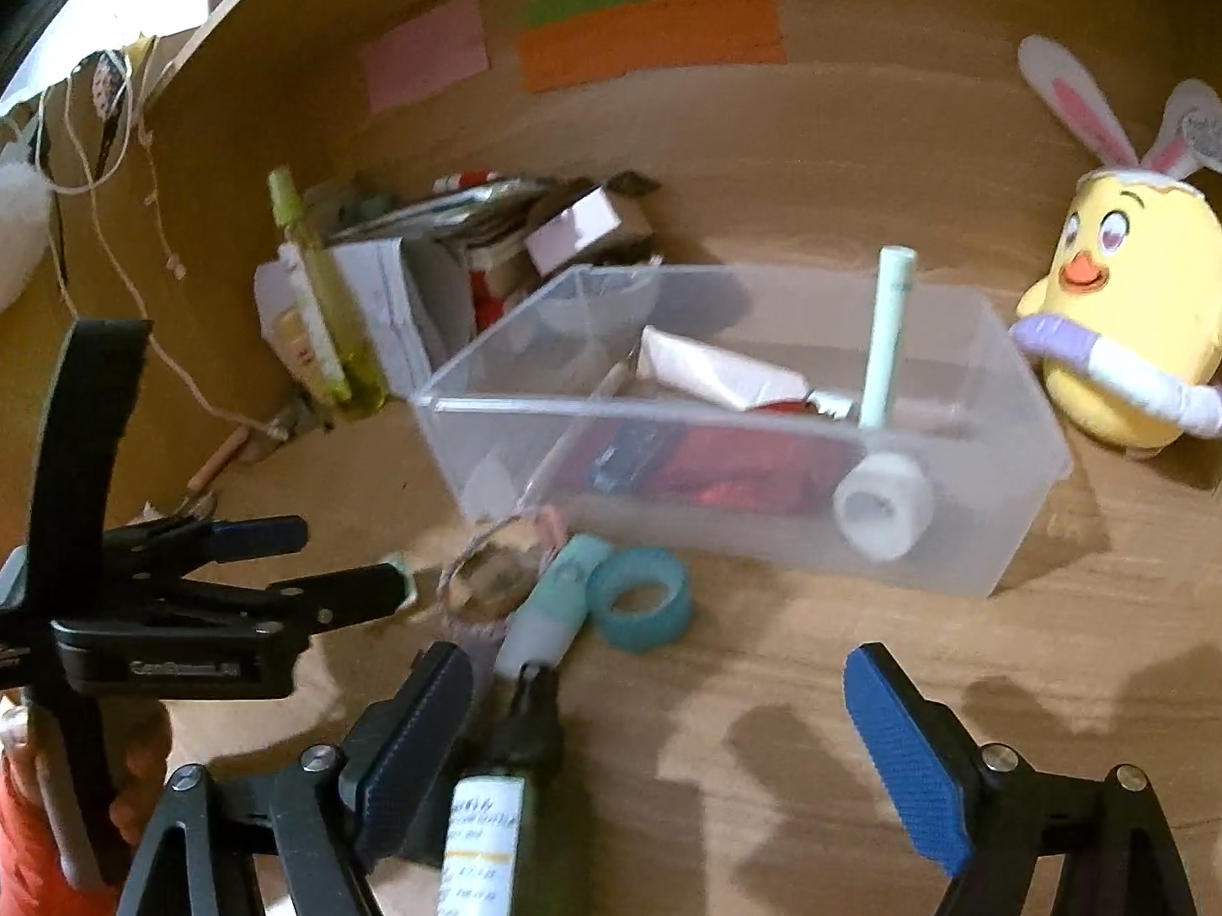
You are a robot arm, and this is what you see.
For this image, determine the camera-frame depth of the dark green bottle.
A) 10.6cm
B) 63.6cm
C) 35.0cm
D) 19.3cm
A
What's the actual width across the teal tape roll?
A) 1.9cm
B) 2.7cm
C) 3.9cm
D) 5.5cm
C
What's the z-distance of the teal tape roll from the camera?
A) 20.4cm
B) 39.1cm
A
